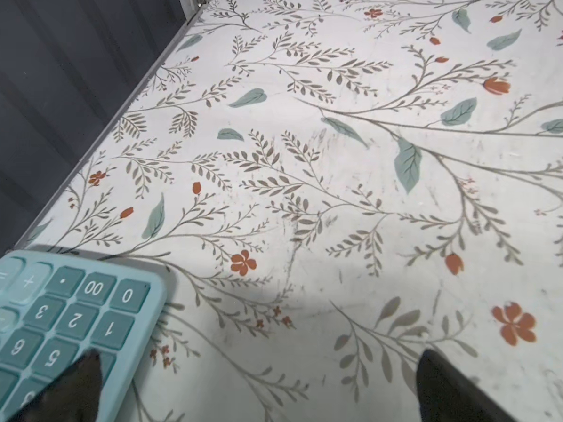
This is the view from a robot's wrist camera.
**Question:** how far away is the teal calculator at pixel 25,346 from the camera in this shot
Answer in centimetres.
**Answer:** 14.9 centimetres

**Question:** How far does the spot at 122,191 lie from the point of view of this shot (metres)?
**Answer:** 0.220 metres

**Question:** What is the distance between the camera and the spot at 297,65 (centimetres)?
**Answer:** 26.4 centimetres

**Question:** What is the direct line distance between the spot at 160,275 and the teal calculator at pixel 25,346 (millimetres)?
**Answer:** 68 millimetres

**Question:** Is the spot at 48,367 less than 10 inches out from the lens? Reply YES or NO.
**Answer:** YES

